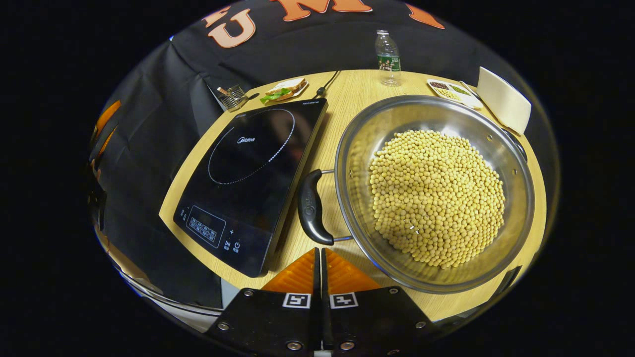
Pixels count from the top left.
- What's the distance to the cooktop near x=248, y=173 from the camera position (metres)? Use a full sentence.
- The z-distance from the camera to the cooktop near x=248, y=173 is 0.208m.
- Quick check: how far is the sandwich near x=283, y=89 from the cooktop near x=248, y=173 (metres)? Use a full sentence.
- The cooktop near x=248, y=173 lies at a distance from the sandwich near x=283, y=89 of about 0.311m.
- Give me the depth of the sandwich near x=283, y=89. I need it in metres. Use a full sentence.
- Looking through the camera, the sandwich near x=283, y=89 is about 0.357m away.
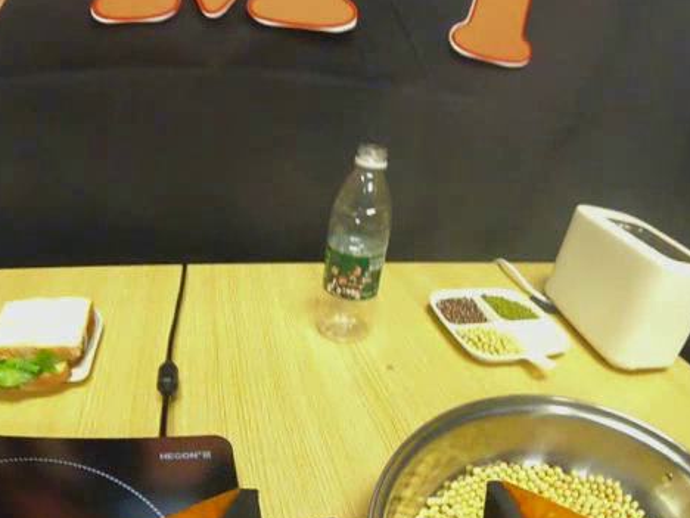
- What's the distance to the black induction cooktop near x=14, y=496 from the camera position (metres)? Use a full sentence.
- The z-distance from the camera to the black induction cooktop near x=14, y=496 is 0.211m.
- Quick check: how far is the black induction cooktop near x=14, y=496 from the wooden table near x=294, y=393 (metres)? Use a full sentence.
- The wooden table near x=294, y=393 lies at a distance from the black induction cooktop near x=14, y=496 of about 0.269m.
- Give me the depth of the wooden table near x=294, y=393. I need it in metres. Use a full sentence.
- Looking through the camera, the wooden table near x=294, y=393 is about 0.418m away.
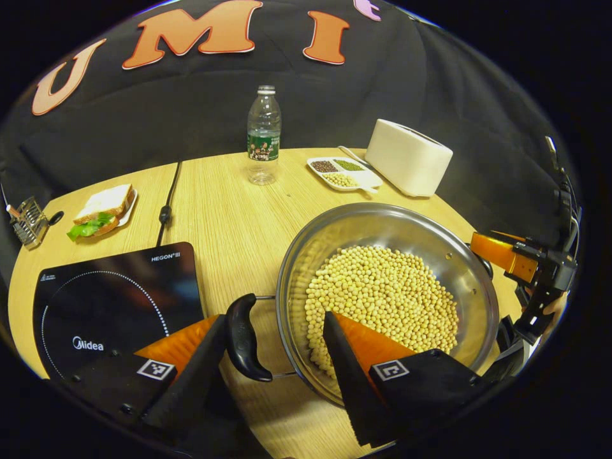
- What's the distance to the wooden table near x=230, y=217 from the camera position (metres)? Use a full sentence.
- The z-distance from the camera to the wooden table near x=230, y=217 is 0.311m.
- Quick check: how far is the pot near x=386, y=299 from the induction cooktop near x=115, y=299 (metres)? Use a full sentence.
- The induction cooktop near x=115, y=299 lies at a distance from the pot near x=386, y=299 of about 0.304m.
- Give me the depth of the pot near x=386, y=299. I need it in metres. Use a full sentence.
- Looking through the camera, the pot near x=386, y=299 is about 0.221m away.
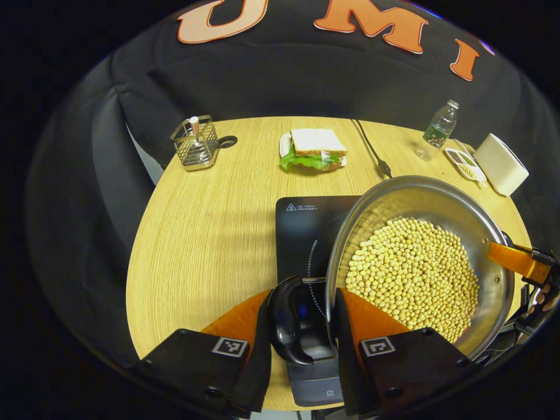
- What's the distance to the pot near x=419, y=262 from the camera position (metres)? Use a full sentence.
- The z-distance from the camera to the pot near x=419, y=262 is 0.170m.
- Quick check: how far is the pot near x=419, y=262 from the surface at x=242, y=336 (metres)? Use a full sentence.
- The surface at x=242, y=336 lies at a distance from the pot near x=419, y=262 of about 0.211m.
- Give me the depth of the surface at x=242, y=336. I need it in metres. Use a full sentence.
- Looking through the camera, the surface at x=242, y=336 is about 0.076m away.
